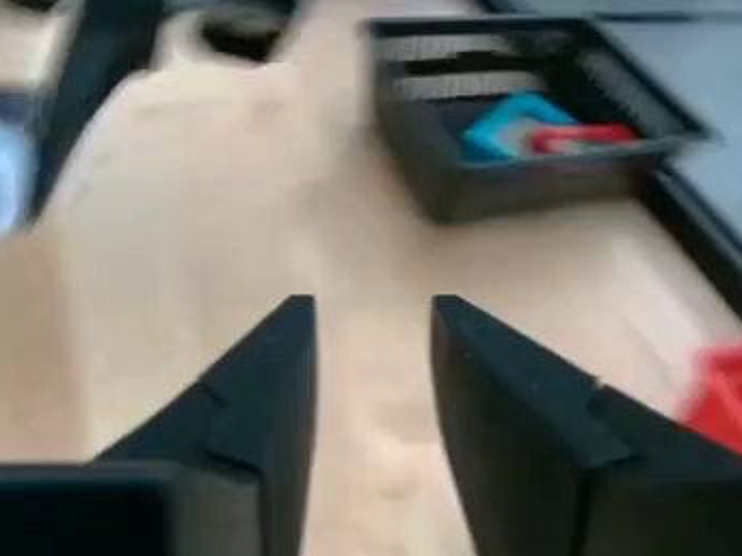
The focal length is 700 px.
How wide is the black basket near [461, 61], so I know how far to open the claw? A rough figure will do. 15 centimeters.
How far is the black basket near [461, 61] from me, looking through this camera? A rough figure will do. 39 centimeters.
